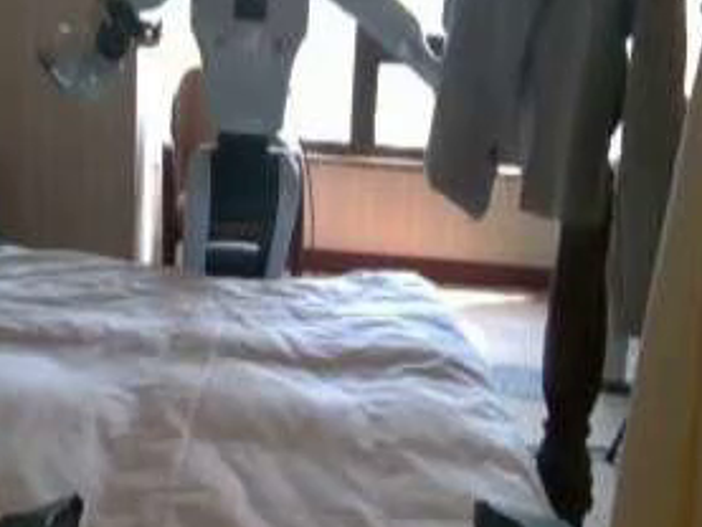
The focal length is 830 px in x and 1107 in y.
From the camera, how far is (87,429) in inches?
38.67

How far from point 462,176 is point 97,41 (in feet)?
2.81

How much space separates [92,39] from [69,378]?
866mm

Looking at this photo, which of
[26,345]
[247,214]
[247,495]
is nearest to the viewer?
[247,495]

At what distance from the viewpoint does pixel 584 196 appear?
1377 millimetres

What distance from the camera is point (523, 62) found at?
4.700 ft

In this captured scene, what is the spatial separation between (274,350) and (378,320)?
0.790 feet

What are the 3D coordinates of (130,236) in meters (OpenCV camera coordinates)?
(-0.969, -0.087, 3.529)

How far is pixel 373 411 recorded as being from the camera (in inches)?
43.58

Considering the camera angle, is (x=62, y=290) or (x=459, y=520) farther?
(x=62, y=290)

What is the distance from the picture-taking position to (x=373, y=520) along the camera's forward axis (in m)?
0.87

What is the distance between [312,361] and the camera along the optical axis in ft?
4.24

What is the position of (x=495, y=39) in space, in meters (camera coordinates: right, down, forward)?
(0.239, -0.284, 1.437)

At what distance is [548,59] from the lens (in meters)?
1.41

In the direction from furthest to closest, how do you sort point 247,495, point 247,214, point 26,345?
point 247,214 → point 26,345 → point 247,495

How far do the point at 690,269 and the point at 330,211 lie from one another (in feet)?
12.66

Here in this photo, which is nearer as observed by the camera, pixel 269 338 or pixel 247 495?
pixel 247 495

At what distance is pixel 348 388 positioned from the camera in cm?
120.6

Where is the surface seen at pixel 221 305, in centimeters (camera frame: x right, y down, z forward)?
(-24.3, 5.9, 152.9)

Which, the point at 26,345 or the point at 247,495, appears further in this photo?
the point at 26,345

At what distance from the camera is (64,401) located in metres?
1.04

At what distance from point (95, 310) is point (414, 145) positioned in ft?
11.11

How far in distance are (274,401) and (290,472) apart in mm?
165
